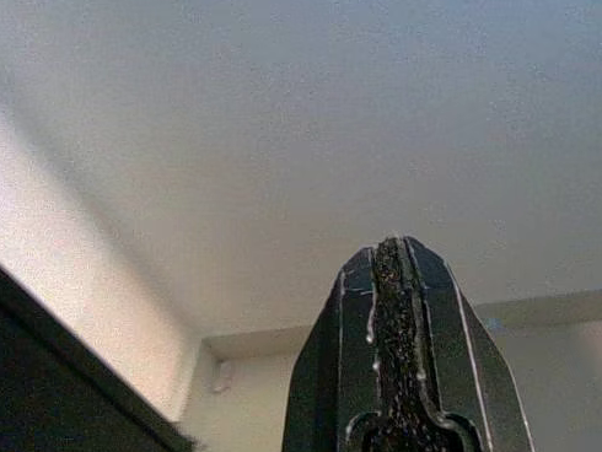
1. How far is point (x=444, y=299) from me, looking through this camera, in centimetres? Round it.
Its depth is about 8cm.
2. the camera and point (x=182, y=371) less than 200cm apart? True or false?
true
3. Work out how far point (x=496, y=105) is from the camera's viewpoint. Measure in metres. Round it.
Depth: 0.59m.
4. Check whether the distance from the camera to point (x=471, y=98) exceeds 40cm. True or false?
true
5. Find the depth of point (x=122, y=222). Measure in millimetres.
Its depth is about 788mm.
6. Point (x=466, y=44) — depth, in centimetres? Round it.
54cm or so.
